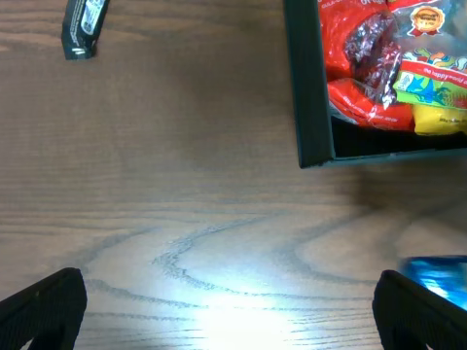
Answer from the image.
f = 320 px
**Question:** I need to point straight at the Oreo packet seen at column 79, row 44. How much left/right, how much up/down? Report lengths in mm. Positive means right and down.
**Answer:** -134, -54

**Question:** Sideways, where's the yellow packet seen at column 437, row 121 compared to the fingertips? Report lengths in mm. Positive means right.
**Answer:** 174

